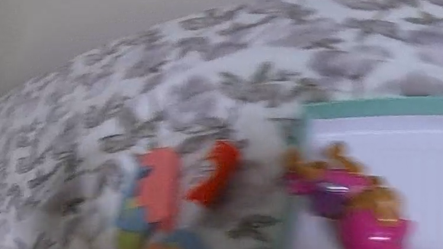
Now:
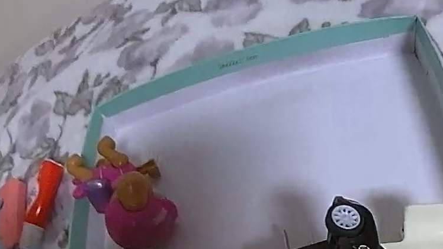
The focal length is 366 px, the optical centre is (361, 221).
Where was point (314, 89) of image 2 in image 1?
out of view
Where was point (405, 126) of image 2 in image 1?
out of view
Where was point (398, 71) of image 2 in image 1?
out of view
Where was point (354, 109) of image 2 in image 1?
out of view
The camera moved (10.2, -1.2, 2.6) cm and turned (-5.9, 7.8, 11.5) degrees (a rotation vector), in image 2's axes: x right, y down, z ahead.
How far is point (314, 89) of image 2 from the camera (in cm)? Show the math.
Same point in image 1: out of view, so can't triangulate
Depth by eye ~ 21.6 cm
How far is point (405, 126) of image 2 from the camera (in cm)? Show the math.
Same point in image 1: out of view, so can't triangulate
Depth by eye ~ 20.3 cm
